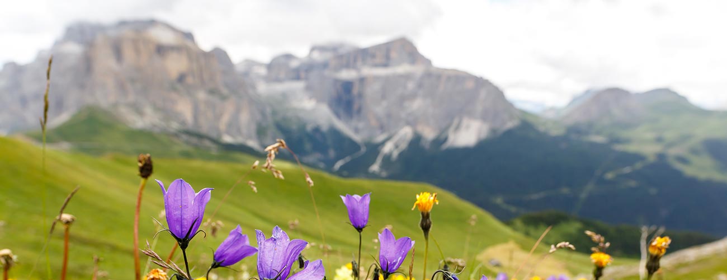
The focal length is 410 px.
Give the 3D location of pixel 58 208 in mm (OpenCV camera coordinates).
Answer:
(-21766, 4848, 28922)

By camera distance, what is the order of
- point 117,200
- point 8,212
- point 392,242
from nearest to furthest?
point 392,242
point 8,212
point 117,200

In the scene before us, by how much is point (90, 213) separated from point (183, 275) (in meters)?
34.8

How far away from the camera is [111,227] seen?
90.9 ft

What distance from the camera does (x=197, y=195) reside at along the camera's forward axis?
1.36 metres

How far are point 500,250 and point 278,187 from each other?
35952 millimetres

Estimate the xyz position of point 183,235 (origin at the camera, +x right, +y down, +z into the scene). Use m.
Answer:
(-0.62, 0.33, 1.40)

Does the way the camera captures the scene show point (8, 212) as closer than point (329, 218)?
Yes

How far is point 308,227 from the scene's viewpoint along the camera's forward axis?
48.4 m

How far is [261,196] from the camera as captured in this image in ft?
196

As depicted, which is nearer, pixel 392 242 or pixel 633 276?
pixel 392 242

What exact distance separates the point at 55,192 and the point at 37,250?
18597 millimetres

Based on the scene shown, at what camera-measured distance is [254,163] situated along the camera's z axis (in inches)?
119

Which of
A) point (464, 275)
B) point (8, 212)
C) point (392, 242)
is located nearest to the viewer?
point (392, 242)

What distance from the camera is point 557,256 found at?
5447cm

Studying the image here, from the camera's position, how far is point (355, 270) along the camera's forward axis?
202cm

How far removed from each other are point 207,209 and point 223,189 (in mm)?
22659

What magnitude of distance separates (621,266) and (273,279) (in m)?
81.9

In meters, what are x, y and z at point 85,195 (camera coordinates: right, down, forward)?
(-22.95, 4.55, 33.50)

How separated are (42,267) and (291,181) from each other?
56.1 metres

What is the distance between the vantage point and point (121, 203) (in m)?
34.8

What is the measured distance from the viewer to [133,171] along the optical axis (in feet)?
191

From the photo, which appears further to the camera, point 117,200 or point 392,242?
point 117,200
